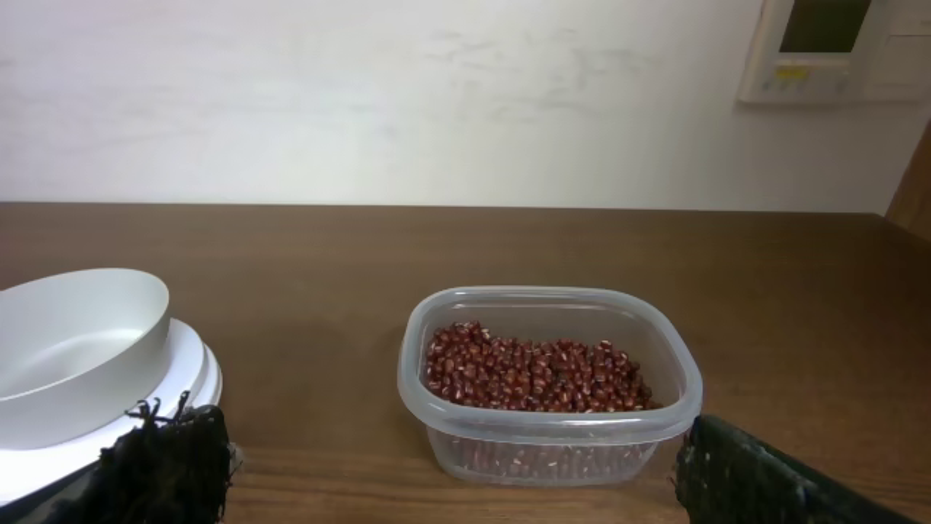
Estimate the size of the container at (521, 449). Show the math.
True size ~ 15.6 cm
Edge pixels: (399, 386), (701, 386)
Size in pixels = 701 - 399 = 302 px
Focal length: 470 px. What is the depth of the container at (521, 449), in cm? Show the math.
Depth = focal length * true size / size in pixels = 470 * 15.6 / 302 = 24.3 cm
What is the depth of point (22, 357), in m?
0.29
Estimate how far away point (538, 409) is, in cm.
25.9
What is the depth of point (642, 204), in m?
0.63
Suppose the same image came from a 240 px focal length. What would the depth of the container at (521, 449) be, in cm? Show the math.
Depth = focal length * true size / size in pixels = 240 * 15.6 / 302 = 12.4 cm
